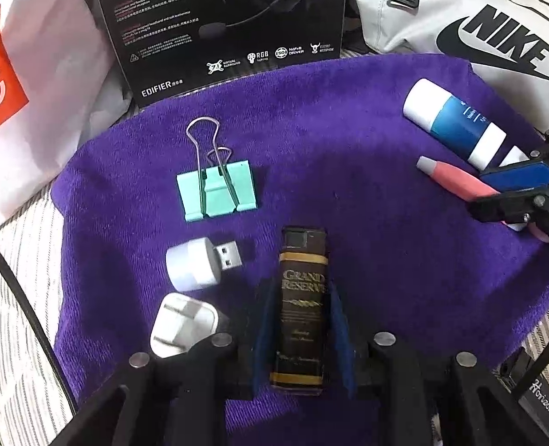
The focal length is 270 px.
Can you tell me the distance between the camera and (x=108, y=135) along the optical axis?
155mm

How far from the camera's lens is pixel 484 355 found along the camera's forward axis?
96mm

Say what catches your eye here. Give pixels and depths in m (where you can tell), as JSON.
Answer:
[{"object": "white plug", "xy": [181, 329], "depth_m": 0.096}, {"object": "green binder clip", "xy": [218, 194], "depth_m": 0.146}, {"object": "purple towel", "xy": [351, 140], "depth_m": 0.173}, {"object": "white USB light", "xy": [194, 262], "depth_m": 0.116}, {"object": "black case", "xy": [538, 398]}, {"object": "Nike bag", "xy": [484, 22], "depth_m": 0.139}]

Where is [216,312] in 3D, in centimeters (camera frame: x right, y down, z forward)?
(-2.3, 3.5, 10.0)

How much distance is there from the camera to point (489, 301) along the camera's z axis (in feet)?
0.365

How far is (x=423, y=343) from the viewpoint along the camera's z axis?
0.353ft

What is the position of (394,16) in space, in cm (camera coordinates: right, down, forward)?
(11.0, -20.2, 18.9)

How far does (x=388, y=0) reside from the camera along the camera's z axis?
179 millimetres

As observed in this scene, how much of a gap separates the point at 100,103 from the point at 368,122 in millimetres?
223

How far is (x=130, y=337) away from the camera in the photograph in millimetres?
113

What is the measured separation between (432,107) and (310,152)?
9.3cm

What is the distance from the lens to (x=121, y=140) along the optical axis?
0.157 m

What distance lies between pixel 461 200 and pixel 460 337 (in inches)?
3.44

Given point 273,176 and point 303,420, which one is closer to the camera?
point 303,420

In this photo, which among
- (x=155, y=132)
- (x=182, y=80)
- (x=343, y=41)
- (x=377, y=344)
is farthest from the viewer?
(x=343, y=41)

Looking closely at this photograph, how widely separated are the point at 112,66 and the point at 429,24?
0.959 ft

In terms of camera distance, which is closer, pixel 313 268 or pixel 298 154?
pixel 313 268

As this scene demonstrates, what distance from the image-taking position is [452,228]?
136 millimetres
